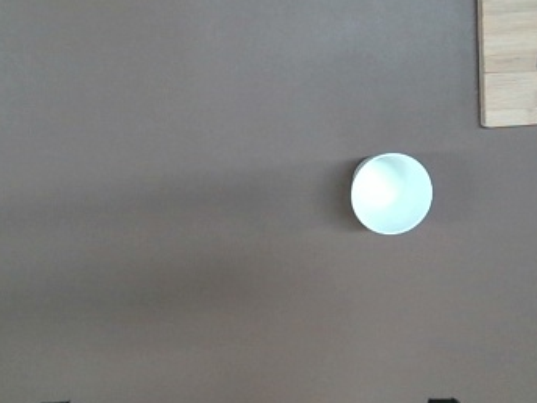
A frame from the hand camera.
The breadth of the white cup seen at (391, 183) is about 7.5cm.
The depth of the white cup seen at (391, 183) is 60.0cm.
